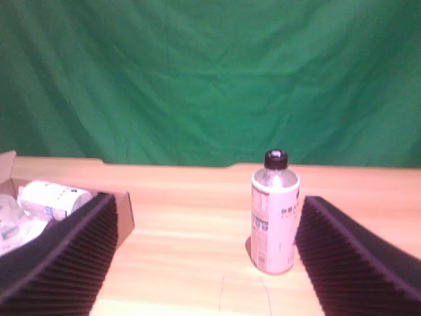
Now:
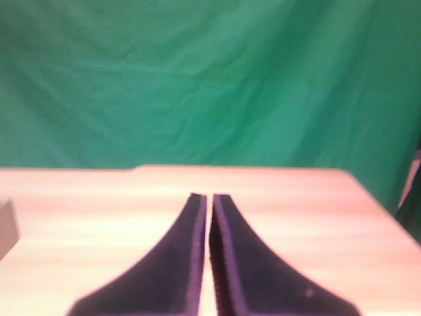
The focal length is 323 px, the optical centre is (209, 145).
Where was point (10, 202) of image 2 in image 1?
[127, 195]
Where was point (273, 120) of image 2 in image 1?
[378, 118]
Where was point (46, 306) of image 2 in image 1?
[160, 293]
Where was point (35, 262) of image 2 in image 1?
[148, 250]
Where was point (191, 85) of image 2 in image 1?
[285, 85]
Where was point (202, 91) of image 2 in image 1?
[297, 89]
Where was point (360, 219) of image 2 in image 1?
out of view
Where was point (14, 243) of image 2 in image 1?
[130, 232]
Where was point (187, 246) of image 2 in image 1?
on the gripper
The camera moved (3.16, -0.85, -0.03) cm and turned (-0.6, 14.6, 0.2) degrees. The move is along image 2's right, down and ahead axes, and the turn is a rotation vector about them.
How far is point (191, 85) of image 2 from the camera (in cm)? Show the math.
Match in image 1: (285, 85)
Lens distortion: small
With the camera's turn undone = (285, 85) rotated by (0.6, -14.6, -0.2) degrees = (201, 83)
Parallax in x = 201 - 191 = 10 px
Pixels from centre = 201 - 209 = -8 px
Depth = (focal length · move right - pixels from centre · move ahead) / parallax = (323 · 3.16 - (-8) · (-0.03)) / 10 = (1020.68 - 0.24) / 10 = 1020.44 / 10 = 102.0 cm
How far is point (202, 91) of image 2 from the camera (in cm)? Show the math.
Match in image 1: (297, 89)
Lens distortion: small
With the camera's turn undone = (297, 89) rotated by (0.6, -14.6, -0.2) degrees = (212, 87)
Parallax in x = 212 - 202 = 10 px
Pixels from centre = 212 - 209 = 3 px
Depth = (focal length · move right - pixels from centre · move ahead) / parallax = (323 · 3.16 - 3 · (-0.03)) / 10 = (1020.68 - (-0.09)) / 10 = 1020.77 / 10 = 102.1 cm
